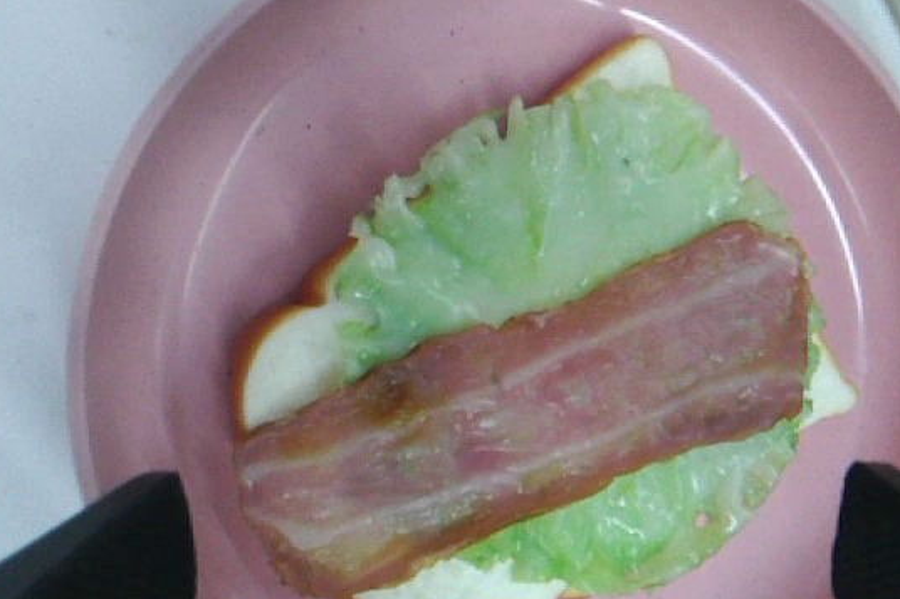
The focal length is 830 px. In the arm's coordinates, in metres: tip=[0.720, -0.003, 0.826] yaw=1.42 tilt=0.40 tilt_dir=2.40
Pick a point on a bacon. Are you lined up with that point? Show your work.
Bacon: at (486, 430)
Where the gripper would land: (446, 446)
Error right in the image: about 0.009 m
Error up in the image: about 0.003 m
Image right, in the arm's axes = (cos(yaw), sin(yaw)) = (cos(1.42), sin(1.42)) = (0.150, 0.989)
Image up, in the arm's axes = (-sin(yaw), cos(yaw)) = (-0.989, 0.150)
Move = error right * image right + error up * image up = 0.009 * (0.150, 0.989) + 0.003 * (-0.989, 0.150) = (-0.002, 0.009) m
New position = tip + move = (0.720, -0.003) + (-0.002, 0.009) = (0.718, 0.006) m
Distance to move = sqrt((-0.002)^2 + 0.009^2) = 0.009 m
Lined up (within 0.02 m)? 0.009 < 0.02, so yes
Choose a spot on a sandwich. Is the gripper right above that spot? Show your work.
Sandwich: at (556, 366)
Where the gripper would land: (446, 446)
Error right in the image: about 0.025 m
Error up in the image: about 0.017 m
Image right, in the arm's axes = (cos(yaw), sin(yaw)) = (cos(1.42), sin(1.42)) = (0.150, 0.989)
Image up, in the arm's axes = (-sin(yaw), cos(yaw)) = (-0.989, 0.150)
Move = error right * image right + error up * image up = 0.025 * (0.150, 0.989) + 0.017 * (-0.989, 0.150) = (-0.013, 0.027) m
New position = tip + move = (0.720, -0.003) + (-0.013, 0.027) = (0.707, 0.024) m
Distance to move = sqrt((-0.013)^2 + 0.027^2) = 0.030 m
Lined up (within 0.02 m)? 0.030 >= 0.02, so no
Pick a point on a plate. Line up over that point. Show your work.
Plate: at (321, 89)
Where the gripper would land: (446, 446)
Error right in the image: about -0.026 m
Error up in the image: about 0.078 m
Image right, in the arm's axes = (cos(yaw), sin(yaw)) = (cos(1.42), sin(1.42)) = (0.150, 0.989)
Image up, in the arm's axes = (-sin(yaw), cos(yaw)) = (-0.989, 0.150)
Move = error right * image right + error up * image up = -0.026 * (0.150, 0.989) + 0.078 * (-0.989, 0.150) = (-0.081, -0.014) m
New position = tip + move = (0.720, -0.003) + (-0.081, -0.014) = (0.639, -0.017) m
Distance to move = sqrt((-0.081)^2 + (-0.014)^2) = 0.082 m
Lined up already (within 0.02 m)? 0.082 >= 0.02, so no
